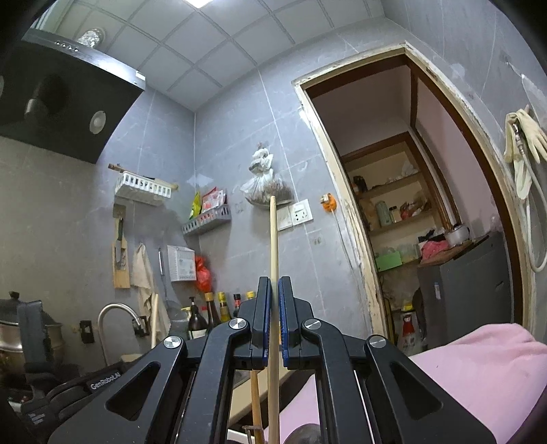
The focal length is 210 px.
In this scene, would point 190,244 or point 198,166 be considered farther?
point 198,166

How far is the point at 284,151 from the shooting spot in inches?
35.94

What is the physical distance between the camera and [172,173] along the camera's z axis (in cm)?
106.1

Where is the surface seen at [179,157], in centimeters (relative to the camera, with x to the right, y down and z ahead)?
(-55.8, -43.0, 114.2)

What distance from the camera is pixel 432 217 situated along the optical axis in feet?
5.197

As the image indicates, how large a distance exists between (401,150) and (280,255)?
6.181 ft

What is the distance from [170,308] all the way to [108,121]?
79.6 cm

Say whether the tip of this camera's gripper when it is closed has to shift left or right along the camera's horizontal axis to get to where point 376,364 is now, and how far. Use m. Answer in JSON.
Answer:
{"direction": "right", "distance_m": 0.034}

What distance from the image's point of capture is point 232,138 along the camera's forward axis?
109.8cm

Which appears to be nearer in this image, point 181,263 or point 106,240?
point 106,240

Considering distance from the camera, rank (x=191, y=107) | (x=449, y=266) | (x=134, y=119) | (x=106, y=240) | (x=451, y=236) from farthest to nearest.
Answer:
(x=191, y=107), (x=451, y=236), (x=134, y=119), (x=449, y=266), (x=106, y=240)

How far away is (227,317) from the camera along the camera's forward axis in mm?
804

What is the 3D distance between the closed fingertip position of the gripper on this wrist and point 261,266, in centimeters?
76.3

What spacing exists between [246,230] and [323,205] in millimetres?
366

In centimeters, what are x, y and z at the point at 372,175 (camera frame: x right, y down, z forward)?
(104.6, -54.4, 196.6)

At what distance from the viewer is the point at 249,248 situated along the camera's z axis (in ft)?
3.031

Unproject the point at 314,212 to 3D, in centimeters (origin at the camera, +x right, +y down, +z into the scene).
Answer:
(16.7, -6.1, 80.2)

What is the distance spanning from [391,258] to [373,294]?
1194 millimetres

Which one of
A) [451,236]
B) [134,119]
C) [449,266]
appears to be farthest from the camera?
[451,236]

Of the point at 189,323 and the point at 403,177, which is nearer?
the point at 189,323

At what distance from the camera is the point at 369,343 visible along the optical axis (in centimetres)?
6.3

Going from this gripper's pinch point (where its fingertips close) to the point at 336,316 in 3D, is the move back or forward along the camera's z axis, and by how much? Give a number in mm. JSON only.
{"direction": "forward", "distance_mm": 565}

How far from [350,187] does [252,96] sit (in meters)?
0.816

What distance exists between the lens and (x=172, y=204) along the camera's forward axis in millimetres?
1006

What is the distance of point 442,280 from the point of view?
30.10 inches

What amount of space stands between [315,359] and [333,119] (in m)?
2.058

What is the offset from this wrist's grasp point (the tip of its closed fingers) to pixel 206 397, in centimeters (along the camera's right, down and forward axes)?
(-1.9, 1.0, -8.8)
